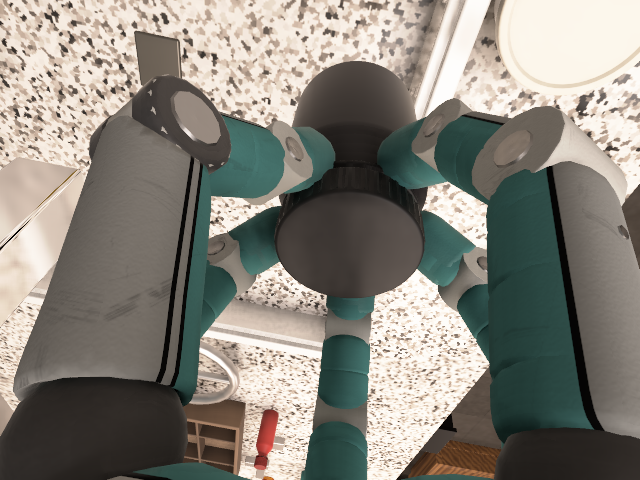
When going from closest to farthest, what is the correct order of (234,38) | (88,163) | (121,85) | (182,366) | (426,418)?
1. (182,366)
2. (234,38)
3. (121,85)
4. (88,163)
5. (426,418)

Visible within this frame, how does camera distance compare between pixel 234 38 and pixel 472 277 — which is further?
pixel 234 38

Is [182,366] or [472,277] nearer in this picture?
[182,366]

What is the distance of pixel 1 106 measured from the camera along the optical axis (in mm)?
376

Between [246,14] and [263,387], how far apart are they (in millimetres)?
541

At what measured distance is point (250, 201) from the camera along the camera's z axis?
0.343 ft

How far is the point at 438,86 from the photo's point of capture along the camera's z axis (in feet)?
0.90

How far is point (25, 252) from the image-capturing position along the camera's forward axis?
0.16 metres

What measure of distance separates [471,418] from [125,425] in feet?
9.00

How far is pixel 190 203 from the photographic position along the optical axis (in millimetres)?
61

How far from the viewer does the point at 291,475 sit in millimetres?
900

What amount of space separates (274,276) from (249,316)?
0.213 ft

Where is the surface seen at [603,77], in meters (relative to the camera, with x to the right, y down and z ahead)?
(0.175, -0.100, 0.253)

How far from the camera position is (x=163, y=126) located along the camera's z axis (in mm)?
64

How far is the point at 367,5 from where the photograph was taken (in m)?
0.29

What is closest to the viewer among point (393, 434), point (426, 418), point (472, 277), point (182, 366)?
point (182, 366)

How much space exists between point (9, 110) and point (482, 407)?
252.3 centimetres

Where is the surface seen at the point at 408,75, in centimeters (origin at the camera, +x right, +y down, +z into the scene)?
(6.9, -12.8, 31.8)

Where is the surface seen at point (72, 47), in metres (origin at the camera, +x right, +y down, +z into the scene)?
(-0.201, -0.156, 0.333)

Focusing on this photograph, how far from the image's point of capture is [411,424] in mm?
687

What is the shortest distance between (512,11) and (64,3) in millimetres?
318
